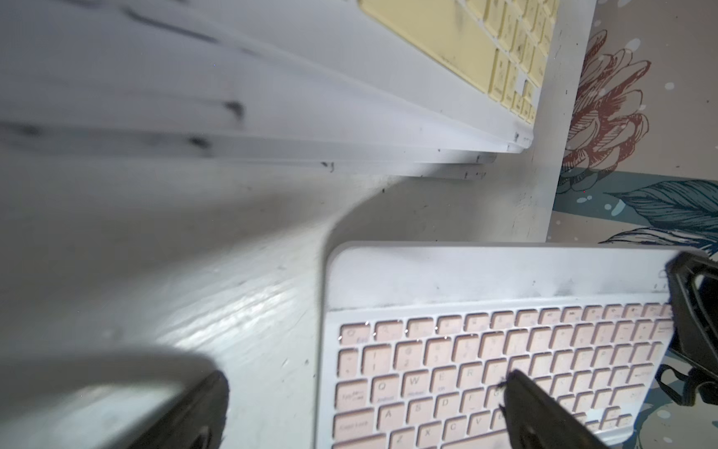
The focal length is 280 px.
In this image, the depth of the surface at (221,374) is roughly 3.6 inches.
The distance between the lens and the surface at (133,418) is 3.3 inches.
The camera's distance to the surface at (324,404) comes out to 5.2 inches.
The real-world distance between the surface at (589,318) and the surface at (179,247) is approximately 8.7 inches.
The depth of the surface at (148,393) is 3.3 inches.
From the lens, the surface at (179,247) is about 3.2 inches away.
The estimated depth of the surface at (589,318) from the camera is 6.7 inches.
